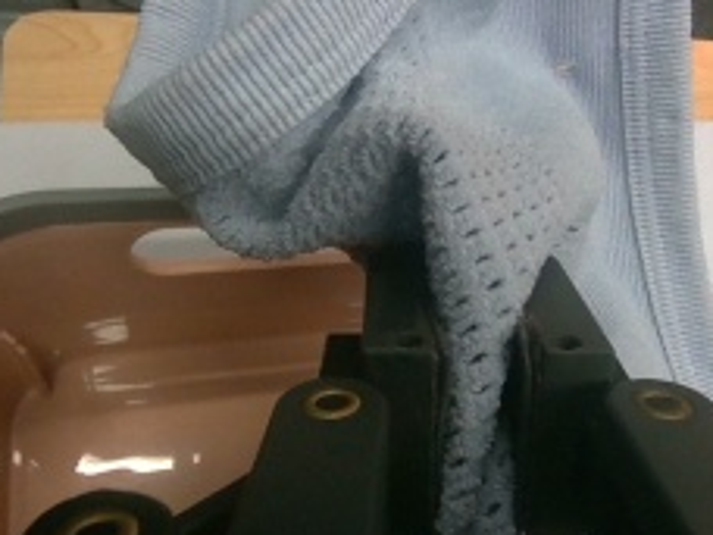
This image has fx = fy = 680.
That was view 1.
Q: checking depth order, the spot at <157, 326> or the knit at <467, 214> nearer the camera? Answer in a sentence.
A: Weighing the spot at <157, 326> against the knit at <467, 214> for camera distance, the nearer is the knit at <467, 214>.
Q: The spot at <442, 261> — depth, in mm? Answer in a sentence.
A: The estimated depth of the spot at <442, 261> from the camera is 88 mm.
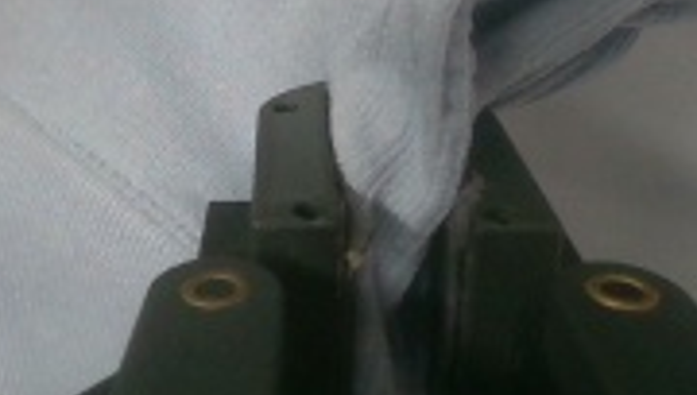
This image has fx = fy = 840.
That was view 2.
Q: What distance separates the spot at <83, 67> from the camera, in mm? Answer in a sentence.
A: The image puts the spot at <83, 67> at a depth of 123 mm.
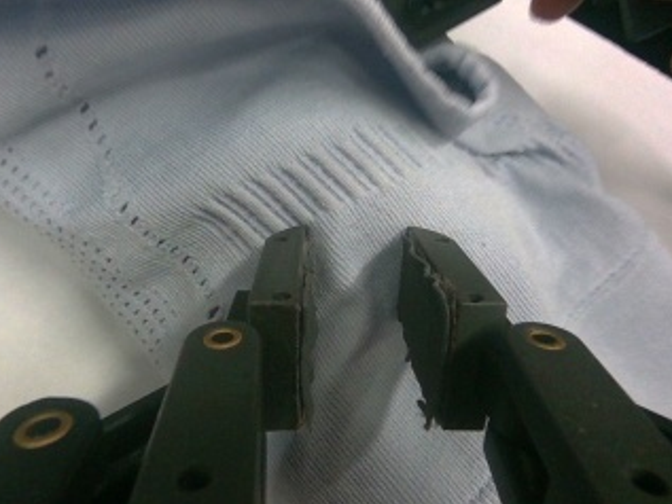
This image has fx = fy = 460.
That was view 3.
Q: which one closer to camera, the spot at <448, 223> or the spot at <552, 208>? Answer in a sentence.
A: Of the spot at <552, 208> and the spot at <448, 223>, the one nearer the lens is the spot at <448, 223>.
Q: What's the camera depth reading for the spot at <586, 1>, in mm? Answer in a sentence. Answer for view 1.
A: The scene depth at the spot at <586, 1> is 145 mm.
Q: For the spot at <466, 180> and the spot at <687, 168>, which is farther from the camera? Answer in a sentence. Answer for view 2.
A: Of the two, the spot at <466, 180> and the spot at <687, 168>, the farther is the spot at <687, 168>.
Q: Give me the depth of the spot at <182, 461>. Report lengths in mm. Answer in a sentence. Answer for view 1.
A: The distance between the camera and the spot at <182, 461> comes out to 243 mm.
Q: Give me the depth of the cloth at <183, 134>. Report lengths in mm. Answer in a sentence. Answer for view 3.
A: Relative to the camera, the cloth at <183, 134> sits at a depth of 117 mm.
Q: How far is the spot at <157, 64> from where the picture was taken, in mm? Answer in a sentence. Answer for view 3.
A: The distance between the lens and the spot at <157, 64> is 117 mm.
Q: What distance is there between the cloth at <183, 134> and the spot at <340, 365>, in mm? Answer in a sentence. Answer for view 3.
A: The distance of the cloth at <183, 134> from the spot at <340, 365> is about 70 mm.
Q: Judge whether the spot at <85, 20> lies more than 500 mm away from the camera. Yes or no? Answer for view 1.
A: No
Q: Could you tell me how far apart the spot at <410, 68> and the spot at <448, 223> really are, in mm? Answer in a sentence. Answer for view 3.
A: The straight-line distance between the spot at <410, 68> and the spot at <448, 223> is 42 mm.
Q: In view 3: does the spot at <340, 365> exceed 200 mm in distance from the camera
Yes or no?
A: No
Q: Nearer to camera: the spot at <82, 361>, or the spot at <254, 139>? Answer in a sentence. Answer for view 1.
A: Of the spot at <82, 361> and the spot at <254, 139>, the camera is closer to the spot at <254, 139>.
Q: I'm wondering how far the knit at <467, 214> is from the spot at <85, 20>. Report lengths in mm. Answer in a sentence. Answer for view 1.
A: distance from the spot at <85, 20> to the knit at <467, 214> is roughly 349 mm
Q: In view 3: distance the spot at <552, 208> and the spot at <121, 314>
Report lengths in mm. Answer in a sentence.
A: The vector from the spot at <552, 208> to the spot at <121, 314> has a length of 132 mm.
